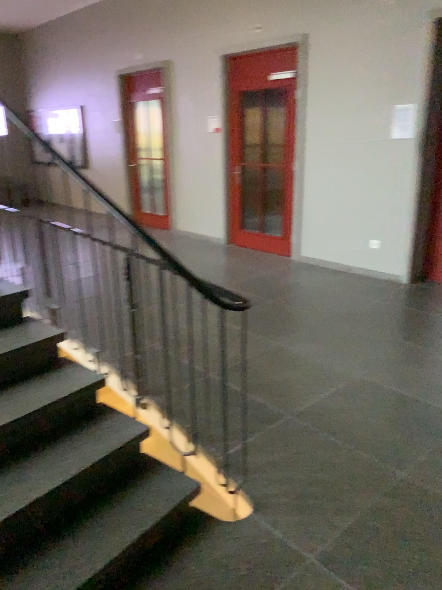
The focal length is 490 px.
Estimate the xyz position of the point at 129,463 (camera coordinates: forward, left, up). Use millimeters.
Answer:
(2113, 396, -759)

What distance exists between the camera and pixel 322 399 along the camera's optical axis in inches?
114

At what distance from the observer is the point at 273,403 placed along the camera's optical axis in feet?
9.36

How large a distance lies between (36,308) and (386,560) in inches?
127

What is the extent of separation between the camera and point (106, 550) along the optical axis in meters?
1.70

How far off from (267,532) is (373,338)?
2.09 m

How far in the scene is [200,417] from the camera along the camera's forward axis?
8.82ft

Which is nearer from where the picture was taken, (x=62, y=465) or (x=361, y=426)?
(x=62, y=465)

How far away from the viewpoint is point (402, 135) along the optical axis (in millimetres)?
4766

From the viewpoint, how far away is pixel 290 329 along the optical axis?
12.7ft

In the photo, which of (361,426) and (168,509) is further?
(361,426)

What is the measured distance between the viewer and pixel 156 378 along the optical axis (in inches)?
122

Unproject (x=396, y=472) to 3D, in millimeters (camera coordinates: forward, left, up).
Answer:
(2256, -816, -853)

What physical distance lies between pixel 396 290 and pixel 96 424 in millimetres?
3440

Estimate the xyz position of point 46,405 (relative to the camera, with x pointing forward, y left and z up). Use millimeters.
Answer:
(2010, 719, -484)

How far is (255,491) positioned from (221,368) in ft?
2.14

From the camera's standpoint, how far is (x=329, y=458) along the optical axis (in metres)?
2.36

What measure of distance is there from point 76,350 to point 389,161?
352cm

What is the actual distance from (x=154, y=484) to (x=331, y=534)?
73 centimetres

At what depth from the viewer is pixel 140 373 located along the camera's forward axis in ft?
10.1
